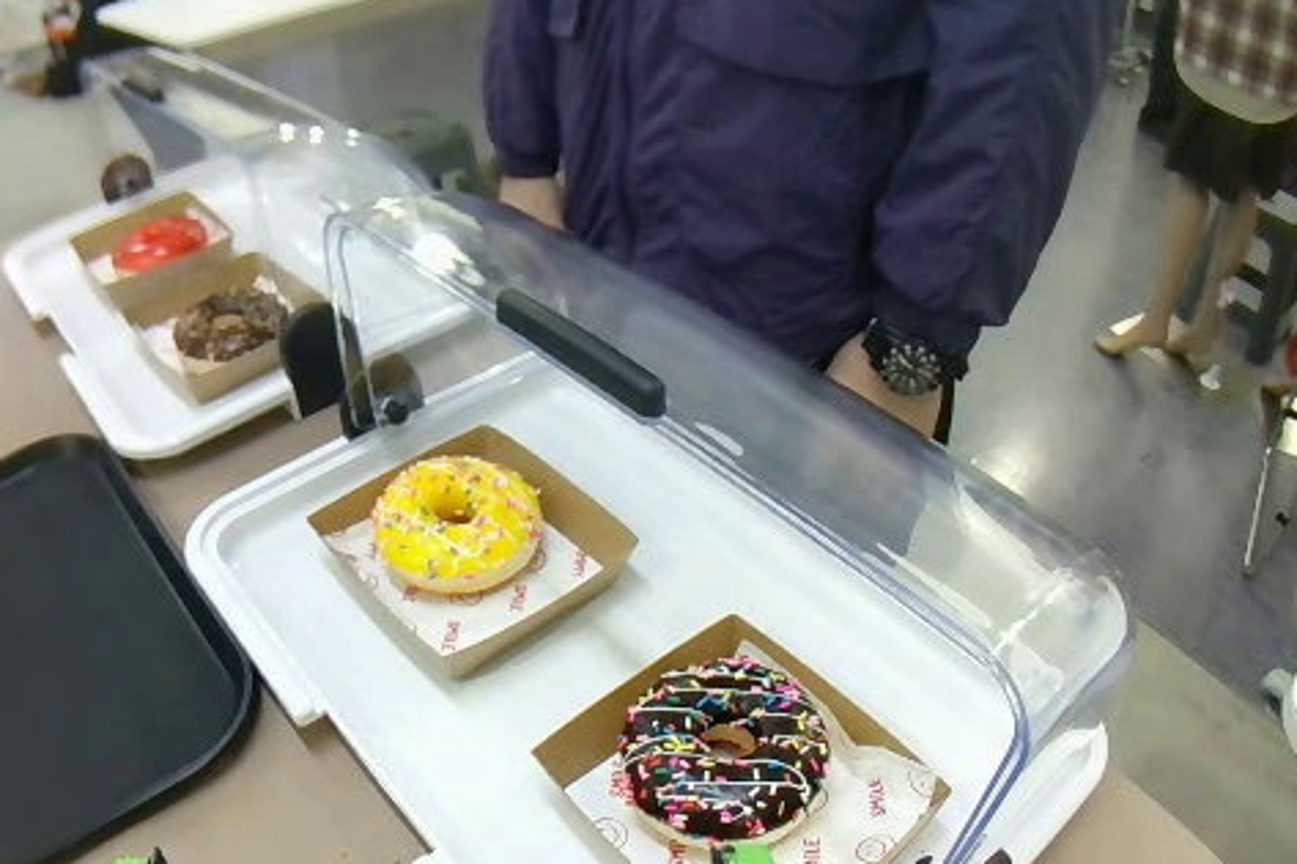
(1) To help someone find the yellow donut at [459, 517], should I tell them to look left of the chocolate donut at [719, 750] in the image?
Solution: yes
(2) Which side edge of the image is the chocolate donut at [719, 750] not nearer to than the yellow donut at [459, 517], right or left?
Solution: left
(3) Turning the picture 90 degrees anticlockwise into portrait, which half would hold the black tray at [20, 673], the bottom or top?
Solution: bottom
